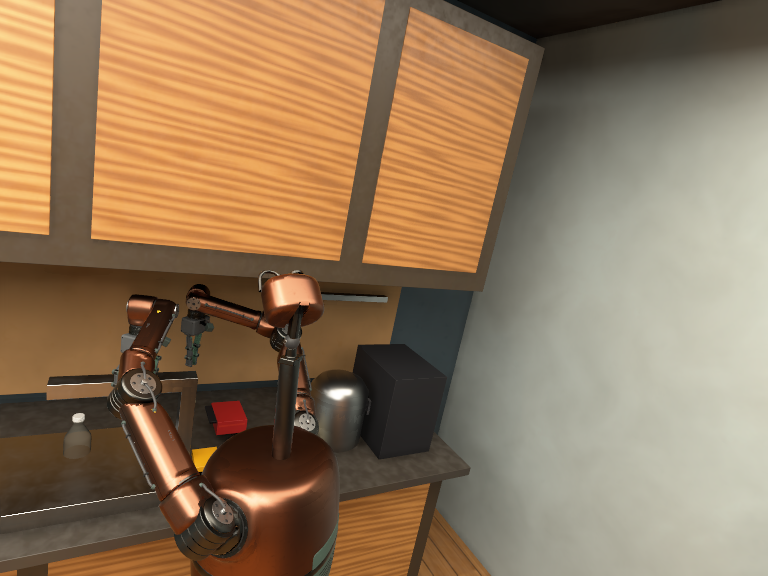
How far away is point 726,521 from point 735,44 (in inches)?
70.07

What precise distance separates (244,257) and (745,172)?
5.951 feet

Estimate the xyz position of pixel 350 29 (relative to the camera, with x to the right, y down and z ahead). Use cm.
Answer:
(-10.1, -77.9, 137.1)

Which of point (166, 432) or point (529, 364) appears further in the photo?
point (529, 364)

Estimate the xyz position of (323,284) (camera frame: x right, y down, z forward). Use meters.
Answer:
(-0.303, -0.018, 2.282)

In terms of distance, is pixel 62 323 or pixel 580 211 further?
pixel 580 211

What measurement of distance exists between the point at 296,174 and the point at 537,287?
155.8 centimetres

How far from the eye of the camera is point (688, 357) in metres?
1.805

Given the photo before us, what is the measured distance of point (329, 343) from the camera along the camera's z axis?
2402mm

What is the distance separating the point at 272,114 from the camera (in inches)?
52.64

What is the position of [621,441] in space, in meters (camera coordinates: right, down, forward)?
(1.055, 0.682, 2.021)

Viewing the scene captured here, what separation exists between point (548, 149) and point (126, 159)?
2.042m

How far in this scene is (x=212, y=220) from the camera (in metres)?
1.345

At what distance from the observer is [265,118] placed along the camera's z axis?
52.40 inches

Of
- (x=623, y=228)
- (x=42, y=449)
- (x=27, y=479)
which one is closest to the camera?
(x=27, y=479)

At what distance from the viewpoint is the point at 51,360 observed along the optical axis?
180.5 cm

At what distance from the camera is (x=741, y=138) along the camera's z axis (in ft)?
5.540

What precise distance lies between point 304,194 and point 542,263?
4.897 ft

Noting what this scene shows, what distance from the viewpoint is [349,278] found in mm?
1631

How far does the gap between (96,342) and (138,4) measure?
4.324ft

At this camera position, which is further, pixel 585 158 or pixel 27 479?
pixel 585 158

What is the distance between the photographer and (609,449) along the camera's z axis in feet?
6.783

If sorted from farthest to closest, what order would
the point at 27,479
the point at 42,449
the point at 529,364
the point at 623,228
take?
the point at 529,364 > the point at 623,228 > the point at 42,449 > the point at 27,479
